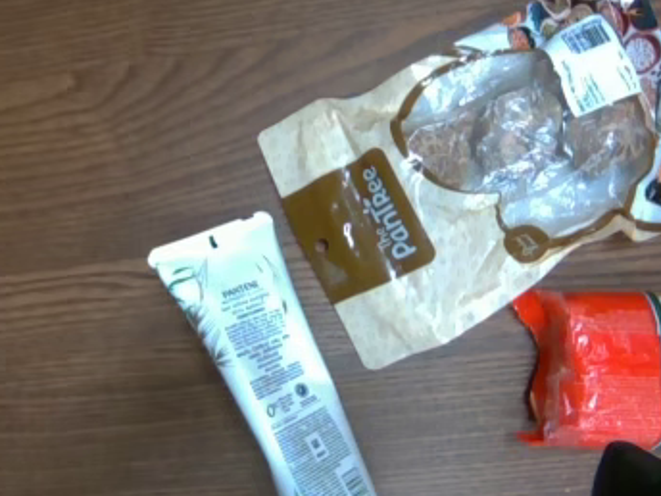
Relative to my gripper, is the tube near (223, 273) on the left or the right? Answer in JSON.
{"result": "left"}
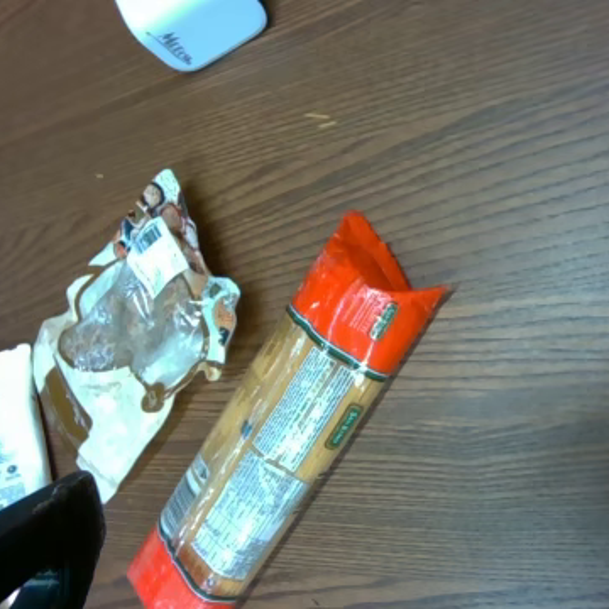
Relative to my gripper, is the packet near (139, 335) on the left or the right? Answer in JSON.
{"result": "left"}
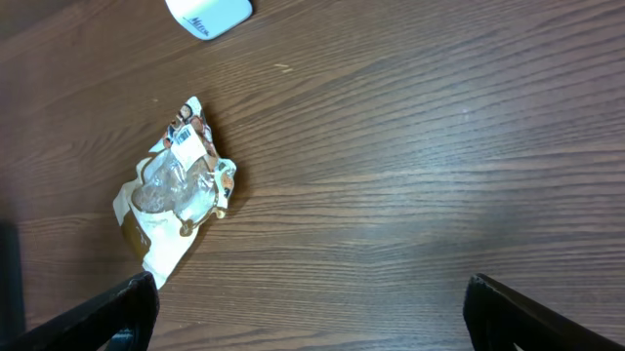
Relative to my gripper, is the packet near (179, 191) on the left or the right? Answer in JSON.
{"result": "left"}
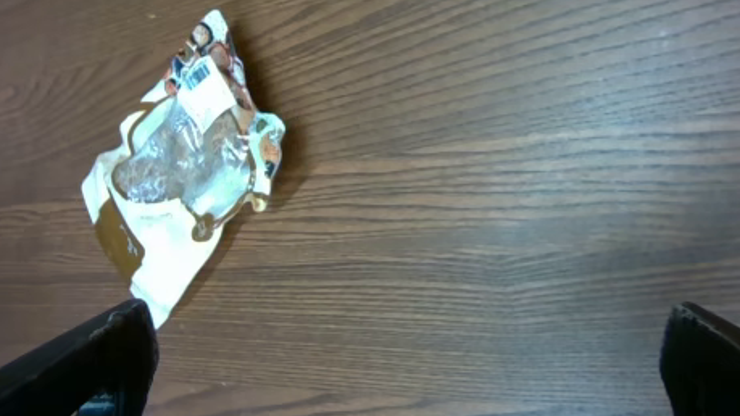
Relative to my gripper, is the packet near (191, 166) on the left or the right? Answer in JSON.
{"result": "left"}
